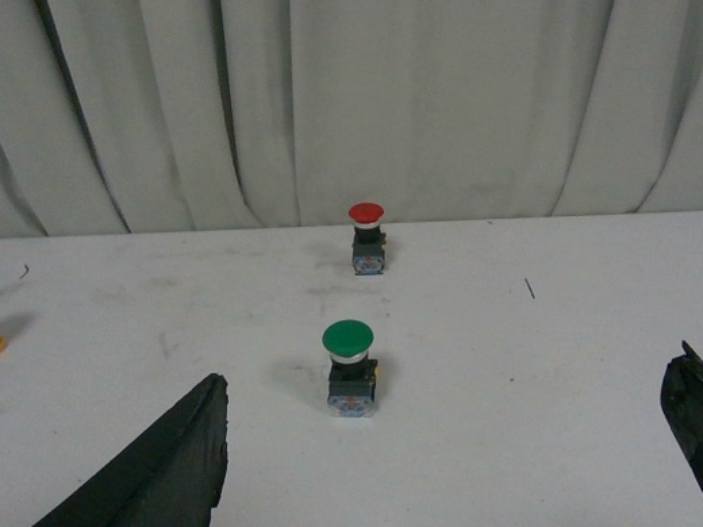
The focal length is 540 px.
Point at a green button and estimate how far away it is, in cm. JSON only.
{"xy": [349, 337], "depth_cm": 40.0}
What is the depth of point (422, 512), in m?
0.358
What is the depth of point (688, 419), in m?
0.095
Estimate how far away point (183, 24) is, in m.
0.540
